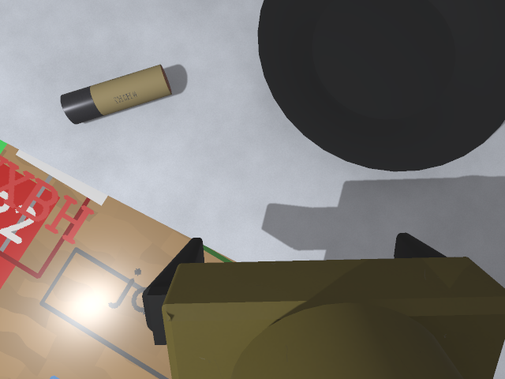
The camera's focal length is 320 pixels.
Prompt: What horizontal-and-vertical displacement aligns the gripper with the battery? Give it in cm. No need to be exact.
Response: left by 11 centimetres and up by 7 centimetres

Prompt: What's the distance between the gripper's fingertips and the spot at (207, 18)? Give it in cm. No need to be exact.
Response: approximately 19 centimetres

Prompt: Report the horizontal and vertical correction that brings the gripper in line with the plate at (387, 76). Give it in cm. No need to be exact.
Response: right by 8 centimetres and up by 8 centimetres

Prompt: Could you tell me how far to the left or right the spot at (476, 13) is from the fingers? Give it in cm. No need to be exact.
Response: right by 14 centimetres

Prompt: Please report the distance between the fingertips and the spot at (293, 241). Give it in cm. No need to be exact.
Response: approximately 6 centimetres

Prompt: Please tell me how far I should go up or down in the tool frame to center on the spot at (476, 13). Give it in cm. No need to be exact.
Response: up by 13 centimetres

